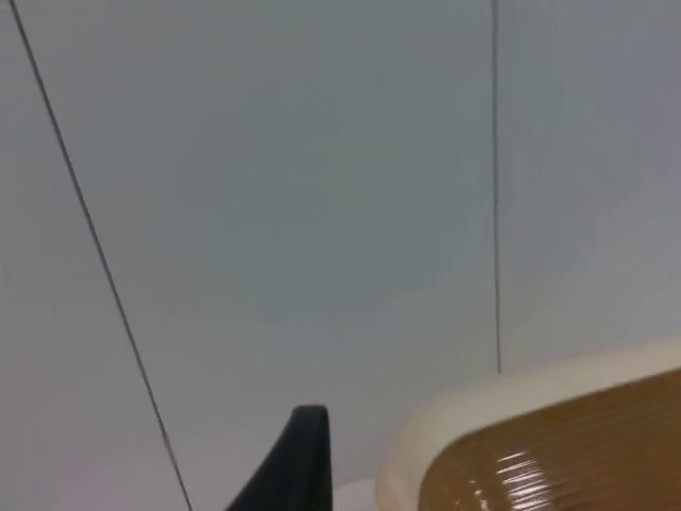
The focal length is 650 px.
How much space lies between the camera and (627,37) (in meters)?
0.626

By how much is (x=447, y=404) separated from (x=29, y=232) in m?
0.393

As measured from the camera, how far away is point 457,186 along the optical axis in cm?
66.5

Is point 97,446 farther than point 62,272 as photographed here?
Yes

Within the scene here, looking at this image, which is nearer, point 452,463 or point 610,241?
point 452,463

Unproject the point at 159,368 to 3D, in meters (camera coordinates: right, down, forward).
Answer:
(-0.193, 0.106, 0.683)

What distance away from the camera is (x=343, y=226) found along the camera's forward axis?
2.153 feet

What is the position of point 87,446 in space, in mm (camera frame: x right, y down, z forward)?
(-272, 190, 697)

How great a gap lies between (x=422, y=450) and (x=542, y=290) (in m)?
0.305

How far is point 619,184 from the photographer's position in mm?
711

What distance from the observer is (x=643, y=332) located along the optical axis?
2.725 feet

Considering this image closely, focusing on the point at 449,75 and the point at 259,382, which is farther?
the point at 259,382

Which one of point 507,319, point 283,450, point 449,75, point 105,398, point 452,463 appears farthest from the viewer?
point 507,319

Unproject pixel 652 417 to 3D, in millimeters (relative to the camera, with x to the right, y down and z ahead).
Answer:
(240, 117, 513)

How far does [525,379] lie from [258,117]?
1.056ft

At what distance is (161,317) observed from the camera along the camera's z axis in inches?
25.81

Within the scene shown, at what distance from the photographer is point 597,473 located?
1.670ft

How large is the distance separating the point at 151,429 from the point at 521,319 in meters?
0.438

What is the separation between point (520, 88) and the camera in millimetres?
627

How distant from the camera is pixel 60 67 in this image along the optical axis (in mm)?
524

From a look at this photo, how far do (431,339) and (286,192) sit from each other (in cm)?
25.7

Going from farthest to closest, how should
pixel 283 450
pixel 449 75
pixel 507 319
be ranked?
pixel 507 319 > pixel 449 75 > pixel 283 450

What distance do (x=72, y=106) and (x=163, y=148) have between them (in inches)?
3.05
